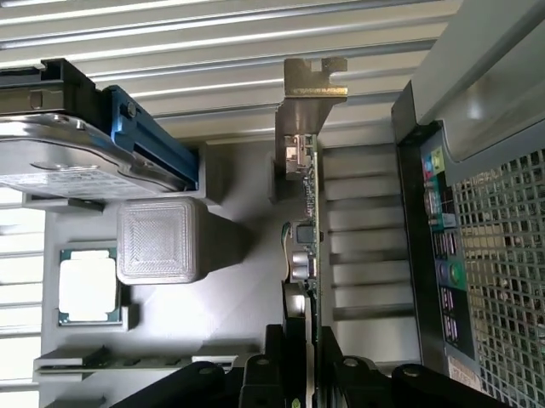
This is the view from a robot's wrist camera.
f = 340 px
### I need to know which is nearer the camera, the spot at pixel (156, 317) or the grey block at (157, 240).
the grey block at (157, 240)

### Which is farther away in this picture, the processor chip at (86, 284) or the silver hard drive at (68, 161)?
the processor chip

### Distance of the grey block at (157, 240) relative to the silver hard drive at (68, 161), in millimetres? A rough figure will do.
approx. 69 mm

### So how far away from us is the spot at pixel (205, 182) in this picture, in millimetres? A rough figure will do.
approx. 220 mm

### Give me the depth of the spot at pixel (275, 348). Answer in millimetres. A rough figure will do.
approx. 116 mm

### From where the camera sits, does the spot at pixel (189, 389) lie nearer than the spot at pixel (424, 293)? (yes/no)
yes

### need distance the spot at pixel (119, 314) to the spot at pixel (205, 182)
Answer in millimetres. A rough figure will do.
approx. 115 mm

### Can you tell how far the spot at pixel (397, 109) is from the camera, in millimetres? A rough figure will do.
approx. 238 mm

